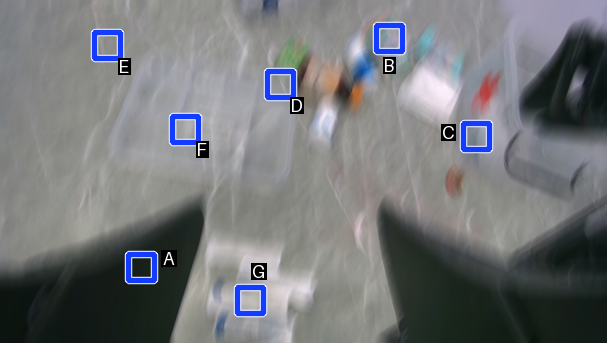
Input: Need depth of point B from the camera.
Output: approx. 20.5 inches
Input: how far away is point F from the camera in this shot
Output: approx. 15.5 inches
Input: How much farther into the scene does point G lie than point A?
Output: approx. 9.1 inches
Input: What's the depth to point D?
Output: approx. 18.0 inches
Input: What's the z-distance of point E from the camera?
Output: approx. 16.4 inches
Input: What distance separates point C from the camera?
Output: approx. 18.4 inches
